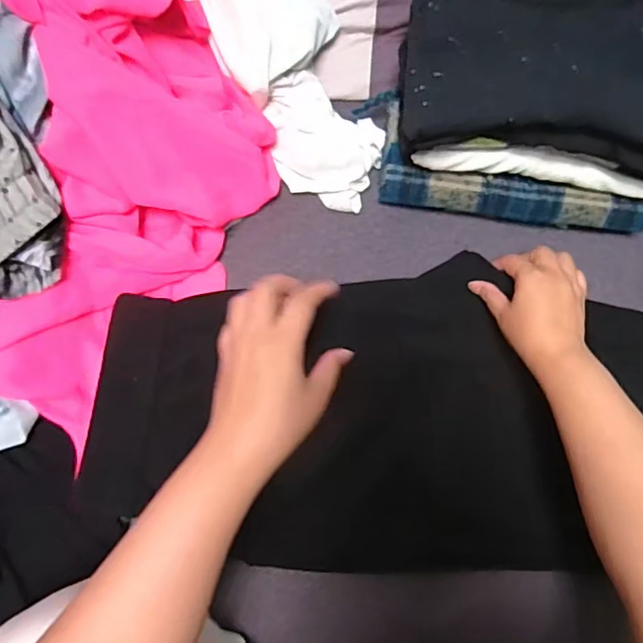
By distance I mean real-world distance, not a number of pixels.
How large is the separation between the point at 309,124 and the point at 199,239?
17.2 centimetres

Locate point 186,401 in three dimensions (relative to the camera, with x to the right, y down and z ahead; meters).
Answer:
(-0.126, 0.077, 0.514)

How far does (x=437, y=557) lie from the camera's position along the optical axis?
490 mm

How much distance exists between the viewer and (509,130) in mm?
483

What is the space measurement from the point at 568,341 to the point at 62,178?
47.0cm

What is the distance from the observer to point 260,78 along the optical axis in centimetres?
56.5

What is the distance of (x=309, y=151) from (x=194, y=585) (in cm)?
44.4

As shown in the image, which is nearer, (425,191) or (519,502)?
(519,502)

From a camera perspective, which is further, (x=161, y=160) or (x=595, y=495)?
(x=161, y=160)

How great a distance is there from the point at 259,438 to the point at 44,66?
0.350 m

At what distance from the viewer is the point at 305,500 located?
498 mm

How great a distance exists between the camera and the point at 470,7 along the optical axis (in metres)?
0.493

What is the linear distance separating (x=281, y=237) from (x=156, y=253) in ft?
0.457

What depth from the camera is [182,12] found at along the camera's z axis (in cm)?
53.8

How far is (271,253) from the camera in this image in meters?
0.609

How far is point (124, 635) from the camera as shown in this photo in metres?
0.295

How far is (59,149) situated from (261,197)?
0.627 ft

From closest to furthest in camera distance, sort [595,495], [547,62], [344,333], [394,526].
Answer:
[595,495]
[547,62]
[394,526]
[344,333]

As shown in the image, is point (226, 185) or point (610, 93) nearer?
point (610, 93)

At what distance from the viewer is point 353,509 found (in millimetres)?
505

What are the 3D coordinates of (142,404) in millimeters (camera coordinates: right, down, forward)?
(-161, 77, 500)

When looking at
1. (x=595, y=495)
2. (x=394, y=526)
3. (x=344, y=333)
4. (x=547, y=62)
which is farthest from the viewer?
(x=344, y=333)

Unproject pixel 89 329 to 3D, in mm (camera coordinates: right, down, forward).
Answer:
(-229, 10, 557)
